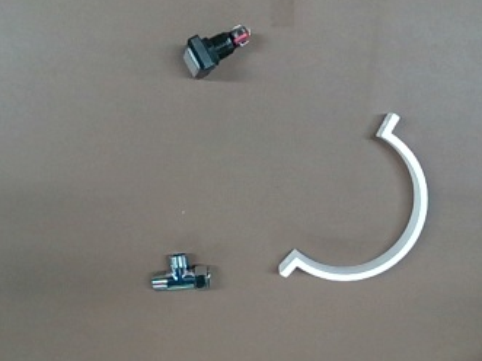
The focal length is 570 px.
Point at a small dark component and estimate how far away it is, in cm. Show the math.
Location: (203, 53)
Edge pixels: (186, 66), (237, 25)
Size in the image = √((237 - 186)² + (66 - 25)²) = 65 px
Real size ≈ 6.2 cm
Depth = focal length × real size / size in the image = 570 × 6.2 / 65 = 54.4 cm
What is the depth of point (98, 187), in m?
0.580
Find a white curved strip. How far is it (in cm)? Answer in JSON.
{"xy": [382, 264], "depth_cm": 56.0}
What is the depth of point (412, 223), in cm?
56.1
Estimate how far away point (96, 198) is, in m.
0.582
